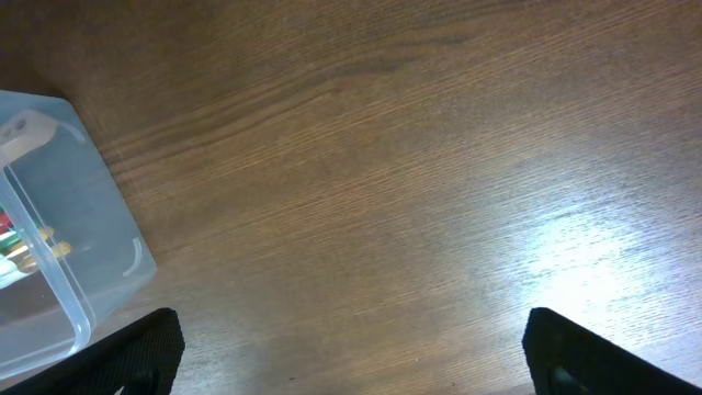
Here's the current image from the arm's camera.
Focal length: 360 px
gripper lateral delta to the container at 83,258: 181 millimetres to the left
the container at 83,258 distance from lens: 241 millimetres
